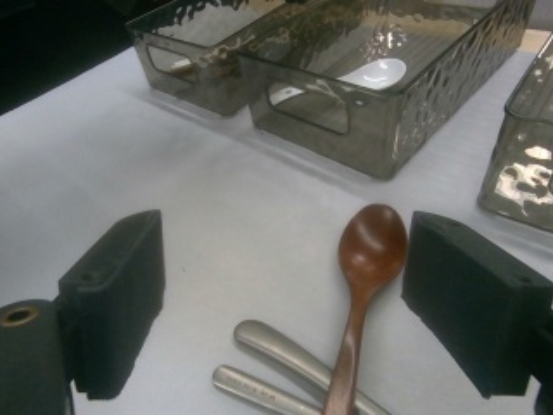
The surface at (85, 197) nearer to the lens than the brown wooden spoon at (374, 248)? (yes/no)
no

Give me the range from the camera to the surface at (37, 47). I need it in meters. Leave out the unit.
1.021

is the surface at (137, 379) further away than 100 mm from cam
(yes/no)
yes

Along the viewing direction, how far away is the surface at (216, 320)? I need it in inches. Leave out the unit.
9.2

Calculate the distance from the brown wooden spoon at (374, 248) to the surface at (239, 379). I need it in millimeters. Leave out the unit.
110

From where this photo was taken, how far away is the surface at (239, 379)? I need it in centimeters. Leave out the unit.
20.4

